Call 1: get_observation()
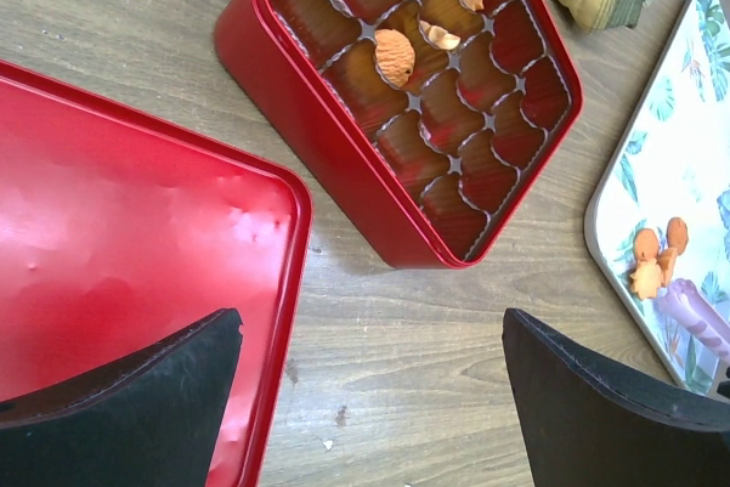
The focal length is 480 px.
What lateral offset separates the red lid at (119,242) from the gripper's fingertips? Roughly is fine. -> Left 0.12 meters.
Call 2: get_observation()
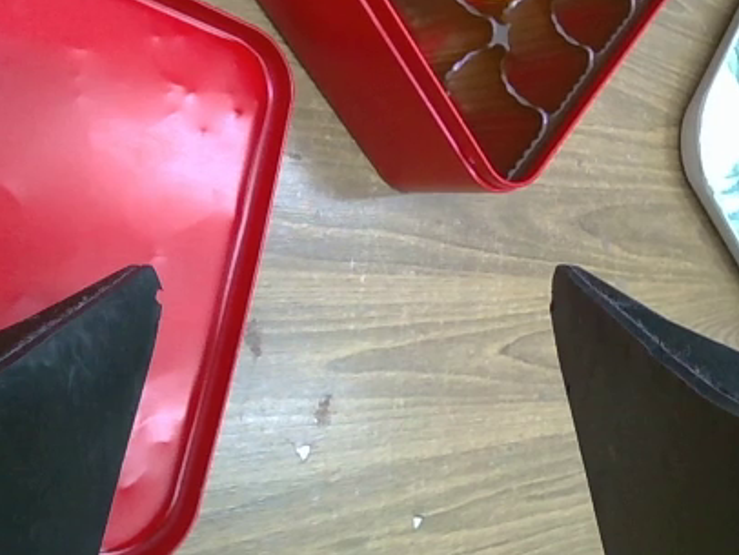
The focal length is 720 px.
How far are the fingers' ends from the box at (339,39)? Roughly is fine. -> 0.12 meters.
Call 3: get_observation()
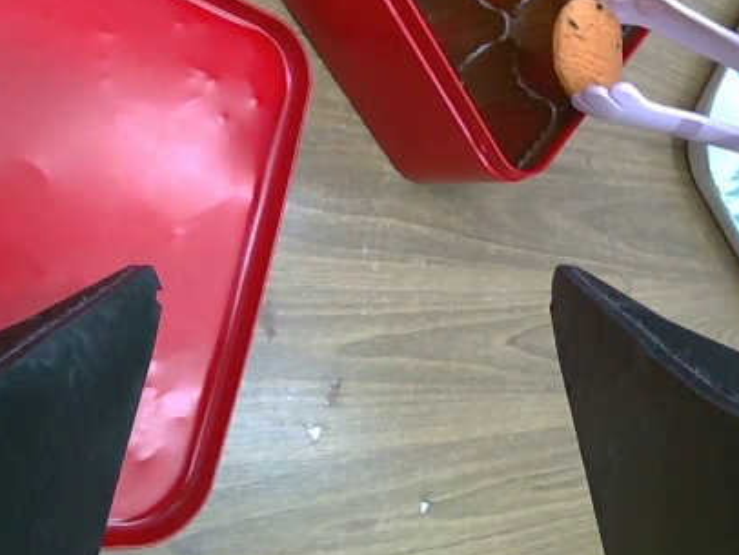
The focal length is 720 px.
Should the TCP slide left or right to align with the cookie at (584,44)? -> Right.
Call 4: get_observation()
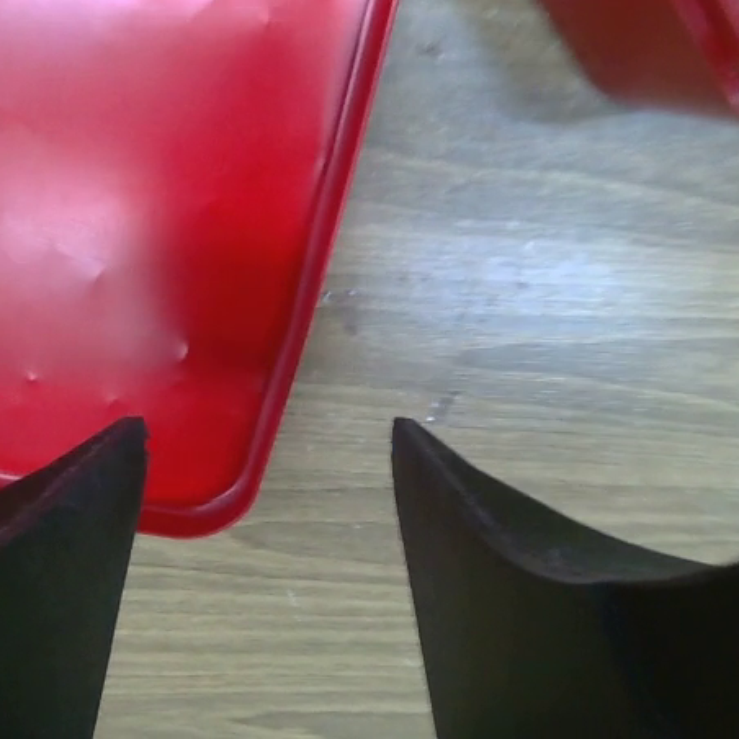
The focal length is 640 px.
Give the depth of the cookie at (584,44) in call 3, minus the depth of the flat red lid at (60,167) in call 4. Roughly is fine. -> 0.10 meters.
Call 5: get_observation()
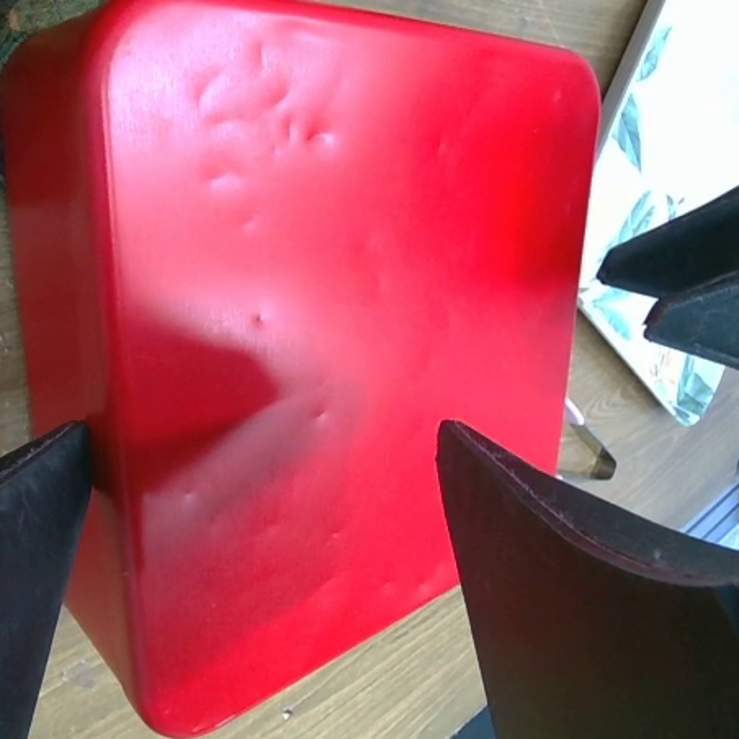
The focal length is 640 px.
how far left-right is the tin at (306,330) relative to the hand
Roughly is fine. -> Right 0.01 meters.
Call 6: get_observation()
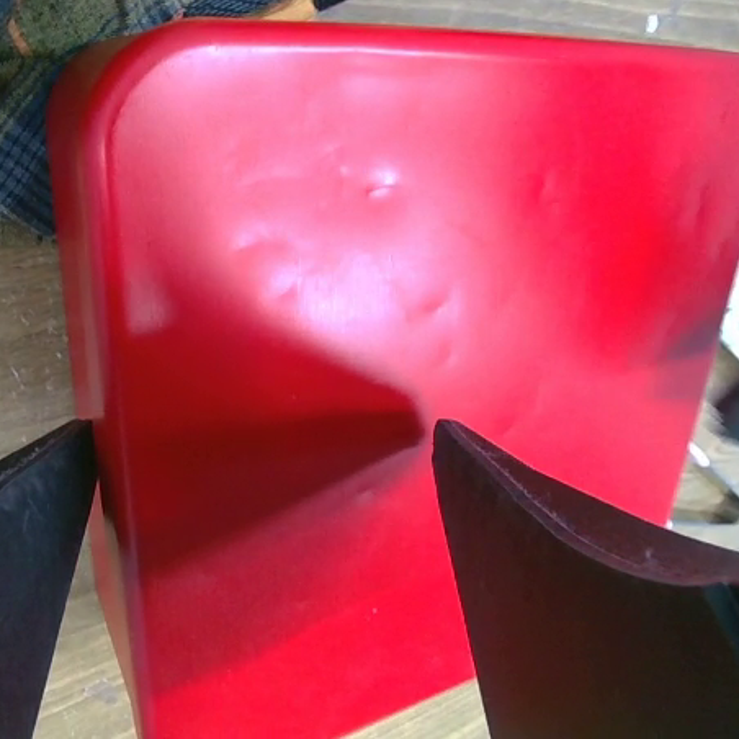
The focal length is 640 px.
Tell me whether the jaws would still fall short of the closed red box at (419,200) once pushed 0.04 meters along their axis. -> No.
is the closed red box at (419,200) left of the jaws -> No.
